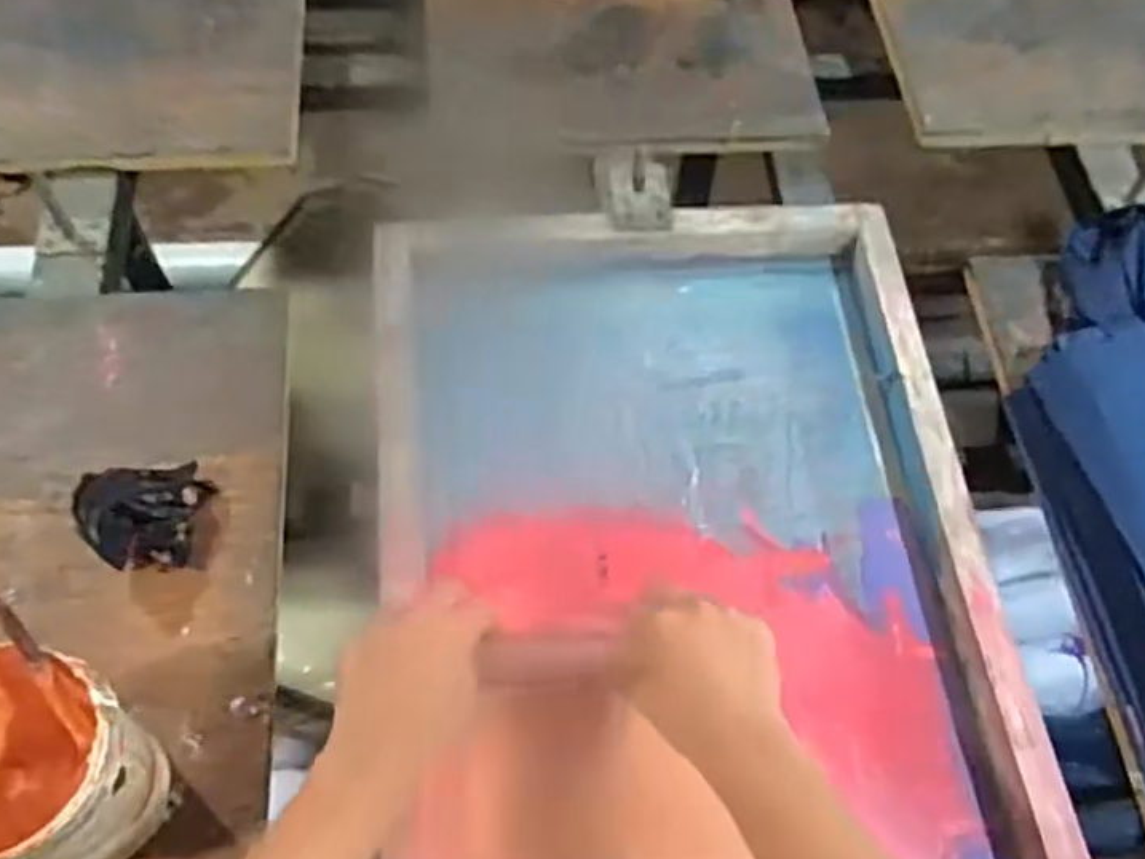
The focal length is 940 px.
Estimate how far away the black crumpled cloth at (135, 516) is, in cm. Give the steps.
Endpoints: (72, 493), (219, 493)
Real size ≈ 10.7 cm
Size in pixels = 219 - 72 = 147 px
Depth = focal length · real size / size in pixels = 940 · 10.7 / 147 = 68.4 cm
